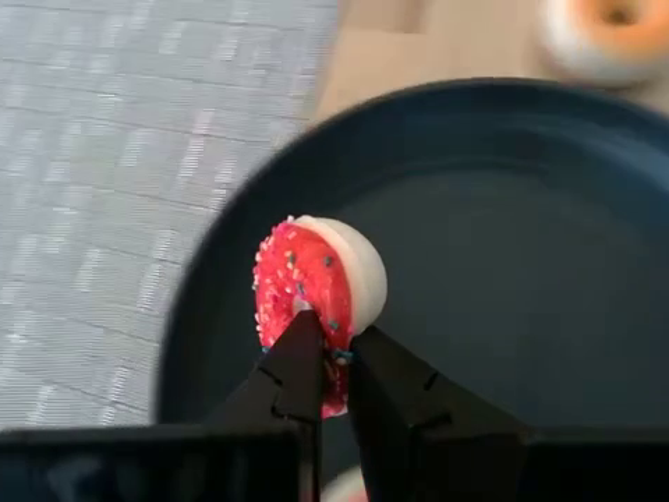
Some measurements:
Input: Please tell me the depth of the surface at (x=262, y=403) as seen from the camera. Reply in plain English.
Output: Roughly 6cm.
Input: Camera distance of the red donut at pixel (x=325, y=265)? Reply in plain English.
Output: The red donut at pixel (x=325, y=265) sits about 10cm away.
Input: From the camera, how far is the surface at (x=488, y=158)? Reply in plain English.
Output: Somewhere near 18cm.
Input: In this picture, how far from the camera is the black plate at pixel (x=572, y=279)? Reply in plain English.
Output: Estimated at 17cm.
